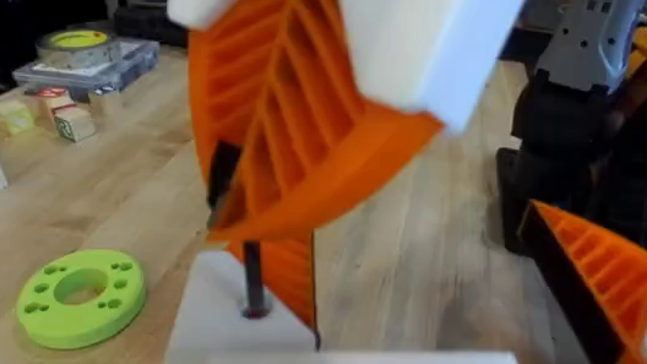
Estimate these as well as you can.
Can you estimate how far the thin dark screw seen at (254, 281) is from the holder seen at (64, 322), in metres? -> 0.272 metres
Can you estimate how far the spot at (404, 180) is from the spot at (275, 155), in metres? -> 0.419 metres
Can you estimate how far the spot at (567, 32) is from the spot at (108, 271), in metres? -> 0.436 metres
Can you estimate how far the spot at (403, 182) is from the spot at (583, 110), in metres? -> 0.192 metres
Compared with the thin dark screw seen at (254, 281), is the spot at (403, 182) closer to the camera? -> nope
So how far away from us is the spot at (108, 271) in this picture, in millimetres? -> 350 millimetres
